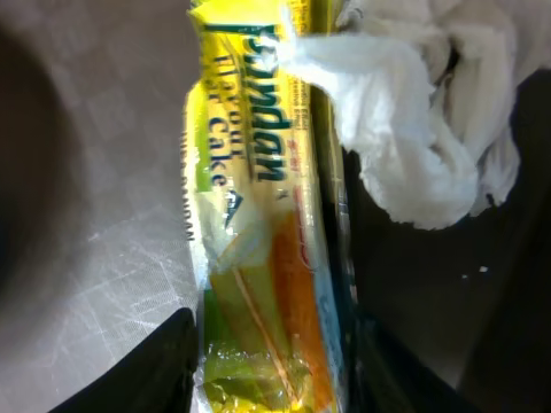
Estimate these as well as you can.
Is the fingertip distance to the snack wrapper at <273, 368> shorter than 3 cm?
Yes.

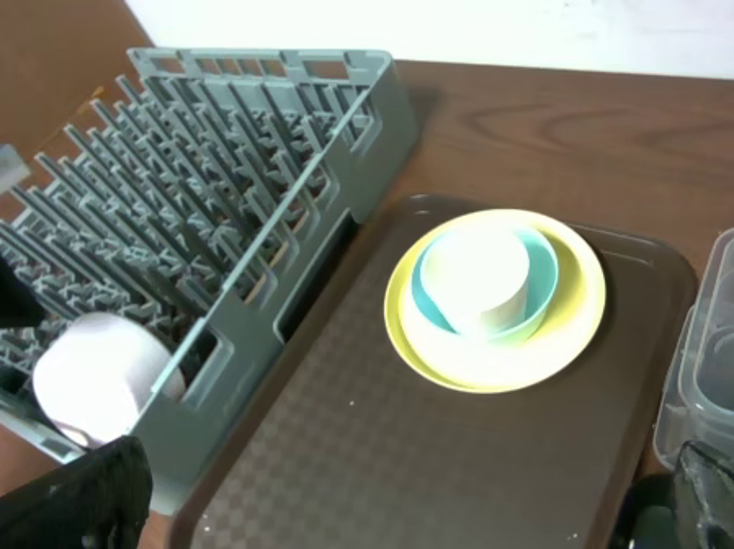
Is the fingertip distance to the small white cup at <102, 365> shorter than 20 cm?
No.

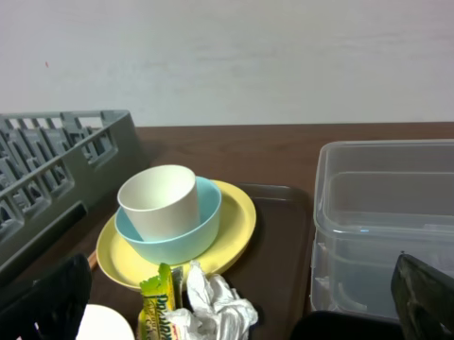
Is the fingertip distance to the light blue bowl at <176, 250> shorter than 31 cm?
Yes.

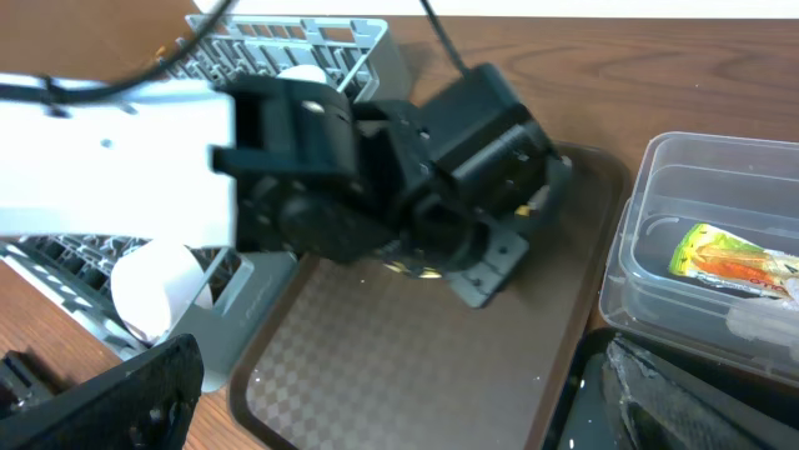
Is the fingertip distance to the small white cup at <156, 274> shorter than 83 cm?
Yes.

